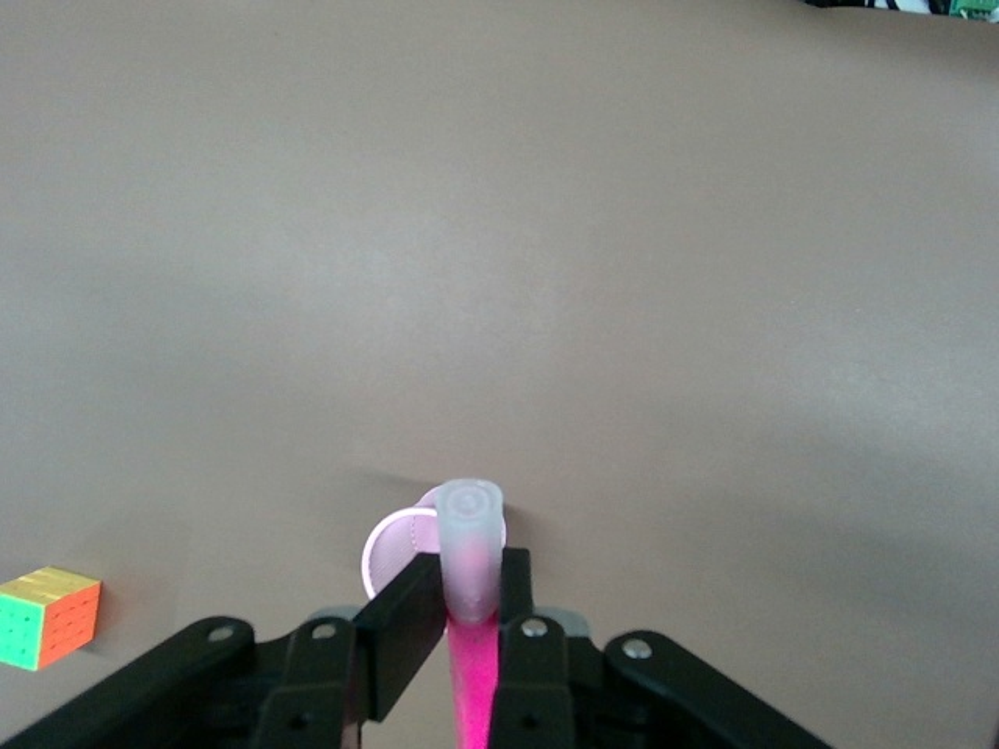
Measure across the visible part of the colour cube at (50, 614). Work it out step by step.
Actual span: about 8.7 cm
Edge pixels: (50, 567), (50, 663)
Apparent span = 663 - 567 = 96 px
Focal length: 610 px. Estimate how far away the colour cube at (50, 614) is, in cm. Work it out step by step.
Distance = focal length * actual span / apparent span = 610 * 8.7 / 96 = 55.3 cm
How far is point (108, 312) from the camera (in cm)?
55.7
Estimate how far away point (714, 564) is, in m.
0.477
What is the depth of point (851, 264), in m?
0.450
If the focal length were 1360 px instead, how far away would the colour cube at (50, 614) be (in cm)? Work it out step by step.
Distance = focal length * actual span / apparent span = 1360 * 8.7 / 96 = 123.2 cm
